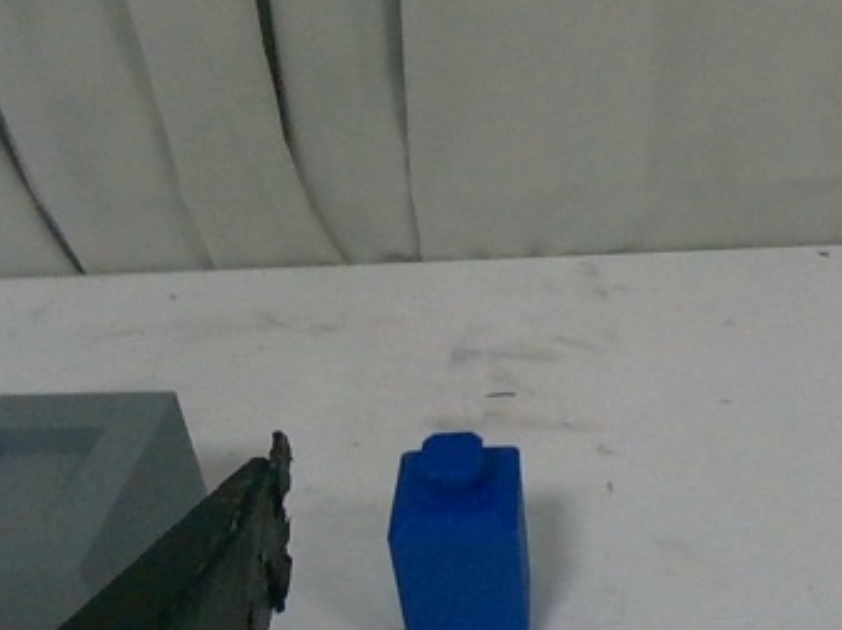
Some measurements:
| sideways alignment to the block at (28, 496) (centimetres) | 21.1 to the left |
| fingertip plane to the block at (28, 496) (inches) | 7.6 |
